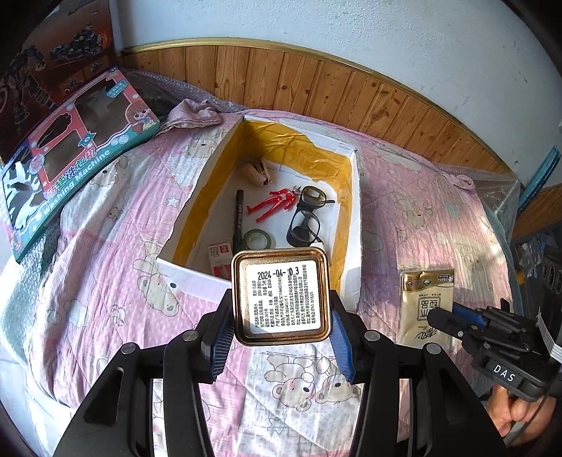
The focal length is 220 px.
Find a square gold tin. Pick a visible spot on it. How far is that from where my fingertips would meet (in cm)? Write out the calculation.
Where the fingertips would meet: at (280, 294), depth ≈ 13.1 cm
Square gold tin: at (281, 295), depth ≈ 9.9 cm
Ahead = object depth - fingertip depth = 9.9 - 13.1 = -3.2 cm
Right of the fingertips ≈ 0.1 cm
Down from the fingertips ≈ -0.8 cm
Straight-line distance = √(ahead² + right² + down²) = √((-3.2)² + 0.1² + (-0.8)²) = 3.3 cm
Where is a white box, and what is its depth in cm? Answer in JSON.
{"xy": [353, 196], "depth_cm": 32.5}
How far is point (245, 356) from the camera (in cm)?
27.6
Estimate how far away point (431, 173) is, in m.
0.63
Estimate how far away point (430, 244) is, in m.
0.45
